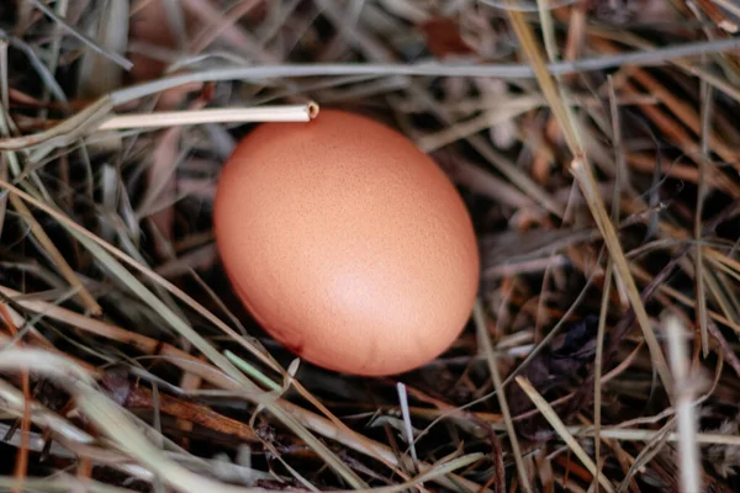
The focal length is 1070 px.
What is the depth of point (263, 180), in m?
0.201
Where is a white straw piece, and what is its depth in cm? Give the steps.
Location: (213, 117)
Edges: (100, 127), (317, 110)
Size in pixels = sqrt((317 - 100)^2 + (127 - 110)^2) = 218 px
True size ≈ 4.1 cm
Distance from the camera = focal length * true size / size in pixels = 1070 * 4.1 / 218 = 20.1 cm
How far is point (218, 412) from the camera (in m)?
0.211
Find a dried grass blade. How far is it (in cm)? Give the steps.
Location: (592, 192)
Edges: (514, 11), (670, 392)
Size in pixels = sqrt((670 - 514)^2 + (392 - 11)^2) = 412 px
True size ≈ 8.1 cm
Distance from the camera = focal length * true size / size in pixels = 1070 * 8.1 / 412 = 21.0 cm
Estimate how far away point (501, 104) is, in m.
0.233
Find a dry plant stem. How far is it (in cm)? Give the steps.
Location: (698, 220)
Edges: (703, 81), (703, 355)
Size in pixels = 355 - 81 = 274 px
True size ≈ 5.5 cm
Distance from the camera = focal length * true size / size in pixels = 1070 * 5.5 / 274 = 21.5 cm
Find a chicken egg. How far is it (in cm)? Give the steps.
Location: (347, 243)
Edges: (241, 142), (450, 344)
Size in pixels = sqrt((450 - 241)^2 + (344 - 142)^2) = 291 px
True size ≈ 5.5 cm
Distance from the camera = focal length * true size / size in pixels = 1070 * 5.5 / 291 = 20.2 cm
